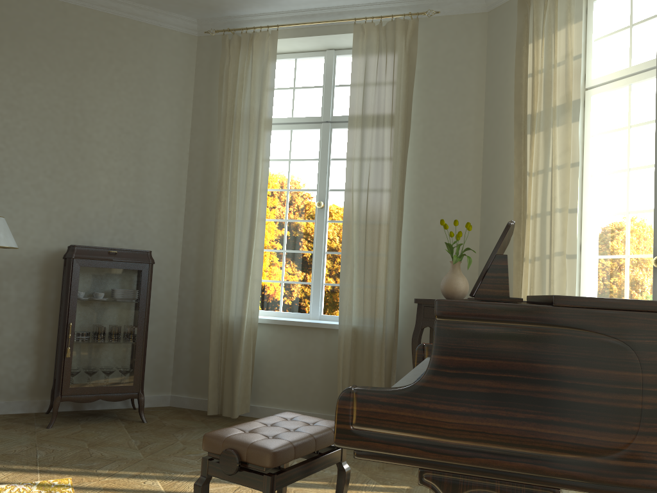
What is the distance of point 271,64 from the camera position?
16.5 ft

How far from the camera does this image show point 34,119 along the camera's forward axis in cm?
478

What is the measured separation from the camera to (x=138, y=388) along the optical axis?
457cm

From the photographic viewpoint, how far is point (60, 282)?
4827 millimetres

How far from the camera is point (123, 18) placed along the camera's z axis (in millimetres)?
5143

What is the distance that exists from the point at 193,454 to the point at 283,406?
120 cm

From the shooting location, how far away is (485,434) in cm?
139

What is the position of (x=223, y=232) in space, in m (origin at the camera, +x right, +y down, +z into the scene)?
(-0.92, -0.12, 5.01)

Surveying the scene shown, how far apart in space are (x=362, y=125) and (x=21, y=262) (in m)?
3.04

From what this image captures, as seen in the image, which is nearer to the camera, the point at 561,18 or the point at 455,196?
the point at 561,18

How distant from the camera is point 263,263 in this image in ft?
17.8

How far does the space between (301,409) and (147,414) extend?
1.31 meters

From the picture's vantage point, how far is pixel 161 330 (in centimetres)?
520

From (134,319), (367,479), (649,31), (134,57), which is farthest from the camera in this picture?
(134,57)

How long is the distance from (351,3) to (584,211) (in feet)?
8.49

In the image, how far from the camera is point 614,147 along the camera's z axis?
3903 mm

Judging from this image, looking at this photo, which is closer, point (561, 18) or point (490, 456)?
point (490, 456)

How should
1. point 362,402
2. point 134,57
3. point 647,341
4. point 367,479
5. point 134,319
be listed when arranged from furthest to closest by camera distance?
point 134,57 → point 134,319 → point 367,479 → point 362,402 → point 647,341

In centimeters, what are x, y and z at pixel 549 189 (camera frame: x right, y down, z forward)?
(146, -37, 375)

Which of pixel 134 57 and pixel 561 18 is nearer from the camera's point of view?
pixel 561 18

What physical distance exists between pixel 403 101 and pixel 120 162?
255 centimetres

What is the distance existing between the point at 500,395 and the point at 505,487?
23cm

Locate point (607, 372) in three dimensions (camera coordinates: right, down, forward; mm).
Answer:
(648, 293, 1321)
